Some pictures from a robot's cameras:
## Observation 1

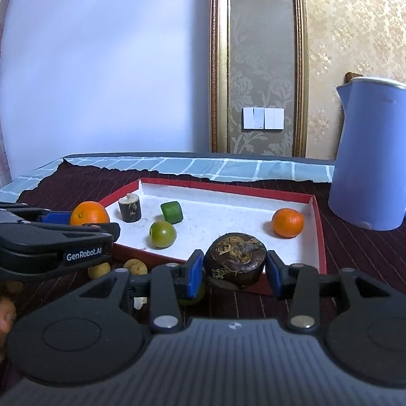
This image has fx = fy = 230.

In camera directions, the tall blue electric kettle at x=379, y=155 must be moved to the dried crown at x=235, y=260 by 21.1 cm to the left, 9.6 cm down and 16.0 cm back.
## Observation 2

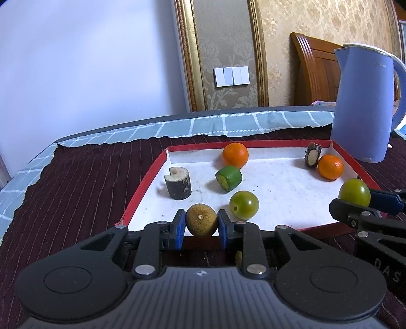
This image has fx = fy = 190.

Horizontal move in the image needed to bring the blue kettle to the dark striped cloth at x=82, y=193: left.
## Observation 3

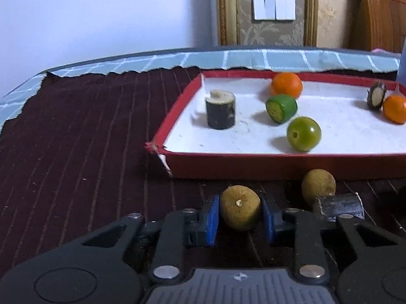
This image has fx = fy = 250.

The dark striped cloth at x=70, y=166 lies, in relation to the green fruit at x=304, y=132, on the left side of it in the image.
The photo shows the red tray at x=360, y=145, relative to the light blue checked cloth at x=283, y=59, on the right.
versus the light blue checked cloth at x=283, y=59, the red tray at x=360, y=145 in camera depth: closer
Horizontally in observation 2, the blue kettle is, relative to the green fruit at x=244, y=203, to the right.
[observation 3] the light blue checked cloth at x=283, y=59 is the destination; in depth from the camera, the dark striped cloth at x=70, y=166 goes farther
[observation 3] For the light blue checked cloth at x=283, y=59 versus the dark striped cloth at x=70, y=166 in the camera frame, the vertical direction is up.
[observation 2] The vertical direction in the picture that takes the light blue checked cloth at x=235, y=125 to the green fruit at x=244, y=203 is down.
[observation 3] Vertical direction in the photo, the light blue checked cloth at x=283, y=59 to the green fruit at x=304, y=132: down.
